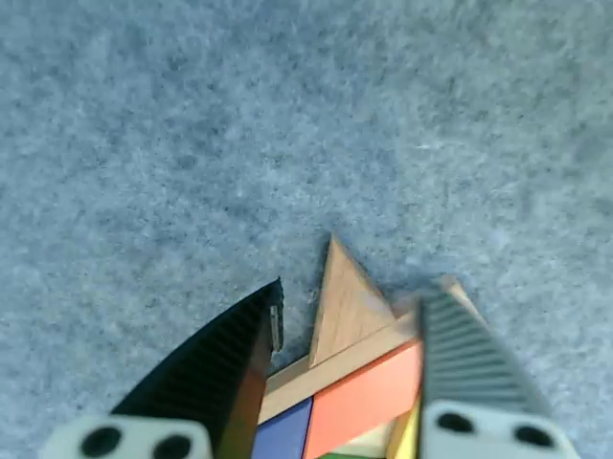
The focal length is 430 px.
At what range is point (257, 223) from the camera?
0.134 metres

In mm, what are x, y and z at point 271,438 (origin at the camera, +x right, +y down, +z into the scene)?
(-12, 76, 159)

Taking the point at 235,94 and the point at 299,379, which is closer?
the point at 235,94

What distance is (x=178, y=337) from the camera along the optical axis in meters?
0.152

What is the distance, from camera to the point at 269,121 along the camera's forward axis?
0.121 m

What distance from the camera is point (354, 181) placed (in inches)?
5.06

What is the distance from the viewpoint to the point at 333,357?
14.7cm

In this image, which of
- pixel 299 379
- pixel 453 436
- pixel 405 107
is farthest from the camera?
pixel 299 379

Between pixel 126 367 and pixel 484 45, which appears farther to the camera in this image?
pixel 126 367

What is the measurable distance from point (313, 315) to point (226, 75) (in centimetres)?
8.1

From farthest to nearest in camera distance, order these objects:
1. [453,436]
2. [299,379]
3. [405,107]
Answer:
[299,379]
[405,107]
[453,436]

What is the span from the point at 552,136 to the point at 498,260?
1.61 inches

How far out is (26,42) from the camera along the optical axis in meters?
0.113

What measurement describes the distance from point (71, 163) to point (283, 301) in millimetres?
77

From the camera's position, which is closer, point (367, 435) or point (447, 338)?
point (447, 338)

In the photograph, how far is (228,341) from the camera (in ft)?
0.339

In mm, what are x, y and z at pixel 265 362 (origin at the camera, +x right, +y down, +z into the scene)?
(-11, 35, 115)

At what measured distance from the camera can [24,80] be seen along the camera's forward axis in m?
0.117

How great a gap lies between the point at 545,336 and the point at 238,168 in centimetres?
12.0

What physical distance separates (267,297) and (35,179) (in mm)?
77

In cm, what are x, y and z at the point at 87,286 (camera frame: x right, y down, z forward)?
(-7.2, 1.9, 14.3)

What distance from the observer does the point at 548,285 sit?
144mm

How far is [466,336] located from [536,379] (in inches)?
3.24
